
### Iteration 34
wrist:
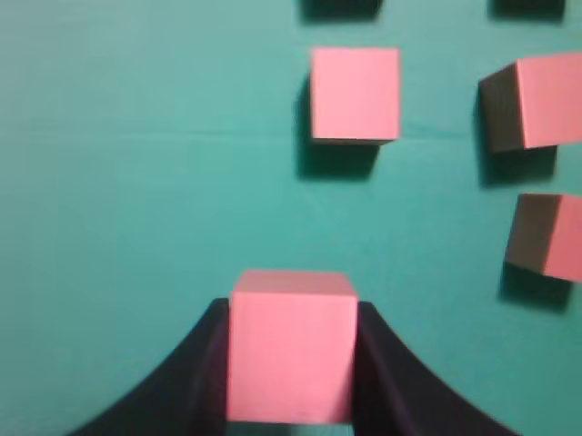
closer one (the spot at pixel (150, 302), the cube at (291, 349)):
the cube at (291, 349)
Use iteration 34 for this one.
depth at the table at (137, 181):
18cm
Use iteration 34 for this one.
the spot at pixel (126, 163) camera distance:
17cm

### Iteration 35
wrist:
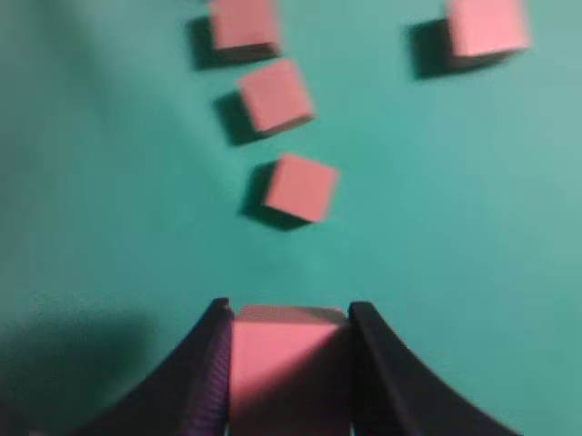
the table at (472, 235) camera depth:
26cm
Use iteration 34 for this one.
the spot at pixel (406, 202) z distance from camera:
18cm
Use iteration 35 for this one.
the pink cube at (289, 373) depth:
11cm
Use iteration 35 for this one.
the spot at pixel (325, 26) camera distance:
26cm
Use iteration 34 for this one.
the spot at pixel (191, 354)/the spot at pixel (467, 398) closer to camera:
the spot at pixel (191, 354)
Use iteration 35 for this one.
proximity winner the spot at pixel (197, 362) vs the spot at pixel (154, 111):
the spot at pixel (197, 362)
